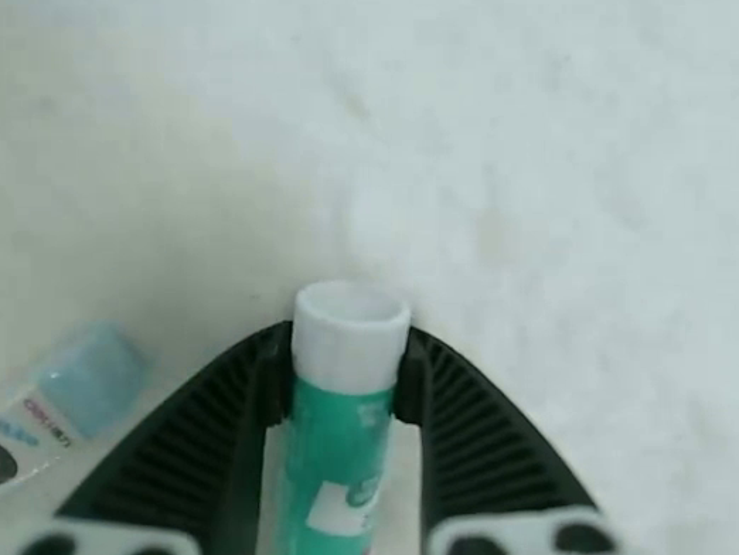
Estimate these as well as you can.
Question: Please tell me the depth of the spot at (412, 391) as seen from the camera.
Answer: Around 122 millimetres.

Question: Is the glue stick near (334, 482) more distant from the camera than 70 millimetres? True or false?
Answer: True

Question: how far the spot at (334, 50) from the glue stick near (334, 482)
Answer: roughly 86 millimetres

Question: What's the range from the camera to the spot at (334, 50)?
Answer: Somewhere near 128 millimetres.

